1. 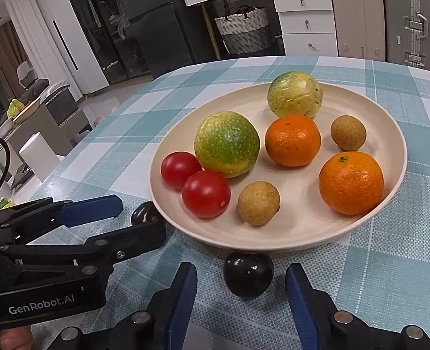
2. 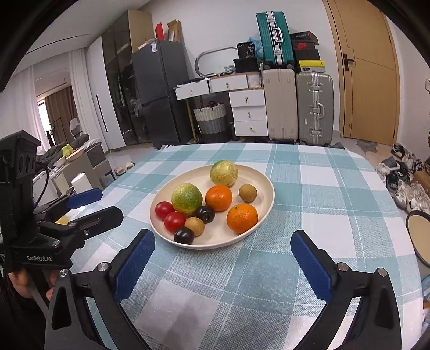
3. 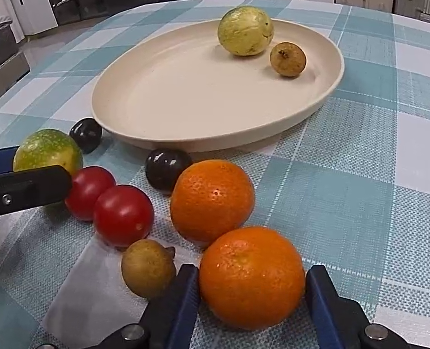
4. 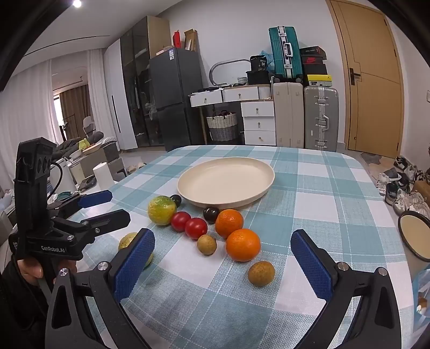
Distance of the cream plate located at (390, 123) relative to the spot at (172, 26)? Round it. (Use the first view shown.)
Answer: 1.92 m or so.
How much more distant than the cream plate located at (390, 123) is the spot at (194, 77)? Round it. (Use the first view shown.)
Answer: Around 0.30 m, I think.
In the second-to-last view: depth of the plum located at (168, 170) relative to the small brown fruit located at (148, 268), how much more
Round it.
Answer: Something like 0.04 m.
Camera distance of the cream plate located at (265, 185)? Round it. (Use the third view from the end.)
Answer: 0.26 m or so.
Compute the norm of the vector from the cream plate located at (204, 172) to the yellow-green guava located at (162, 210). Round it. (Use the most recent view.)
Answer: approx 0.19 m
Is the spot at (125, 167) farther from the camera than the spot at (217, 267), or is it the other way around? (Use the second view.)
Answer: The spot at (125, 167) is the farther one.
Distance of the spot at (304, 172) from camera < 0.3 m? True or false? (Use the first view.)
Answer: True
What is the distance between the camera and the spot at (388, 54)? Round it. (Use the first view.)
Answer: Depth: 1.07 m.
